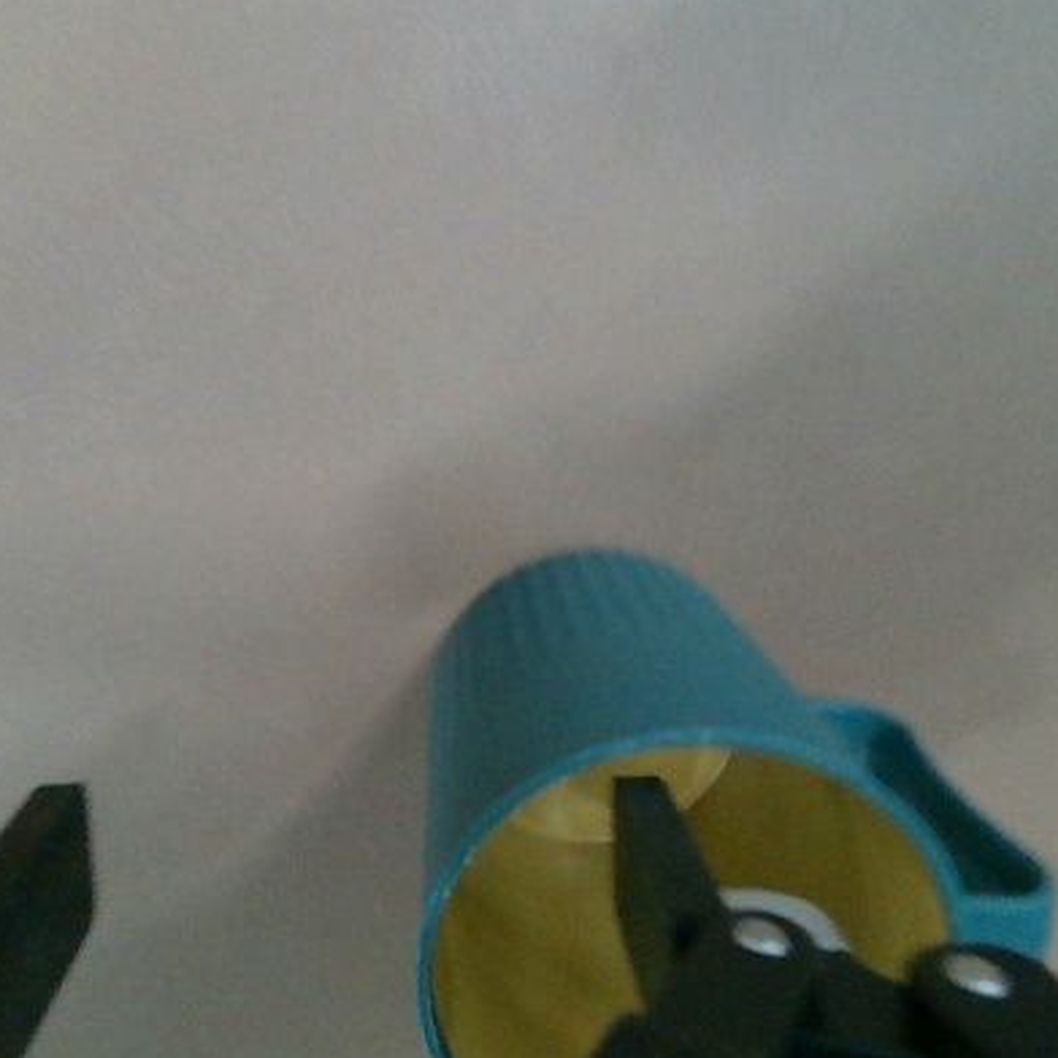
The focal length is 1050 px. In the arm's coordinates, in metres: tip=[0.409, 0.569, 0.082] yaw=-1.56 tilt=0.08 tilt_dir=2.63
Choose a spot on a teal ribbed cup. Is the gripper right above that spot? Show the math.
Teal ribbed cup: at (593, 704)
Spot straight below the gripper: (388, 607)
Error right in the picture ≈ 0.039 m
Error up in the picture ≈ 0.010 m (measured parallel to the ground, though from here the point appears below the landing spot)
Picture right, in the arm's axes = (cos(yaw), sin(yaw)) = (cos(-1.56), sin(-1.56)) = (0.011, -1.000)
Picture up, in the arm's axes = (-sin(yaw), cos(yaw)) = (1.000, 0.011)
Move = error right × picture right + error up × picture up = 0.039 × (0.011, -1.000) + 0.010 × (1.000, 0.011) = (0.010, -0.039) m
New position = tip + move = (0.409, 0.569) + (0.010, -0.039) = (0.419, 0.530) m
Length of the move = √(0.010² + (-0.039)²) = 0.040 m
Lined up (within 0.02 m)? 0.040 ≥ 0.02, so no
